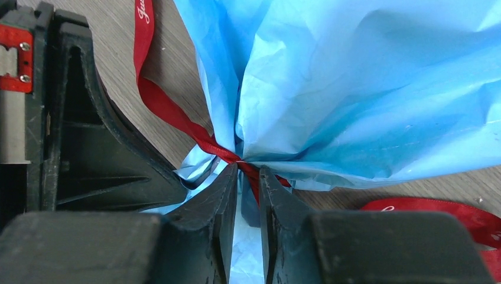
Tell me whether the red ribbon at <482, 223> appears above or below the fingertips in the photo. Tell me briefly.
The red ribbon at <482, 223> appears below the fingertips in the photo.
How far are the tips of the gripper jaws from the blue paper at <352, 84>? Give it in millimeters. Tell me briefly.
About 73 millimeters from the blue paper at <352, 84>.
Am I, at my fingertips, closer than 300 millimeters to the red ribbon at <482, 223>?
yes
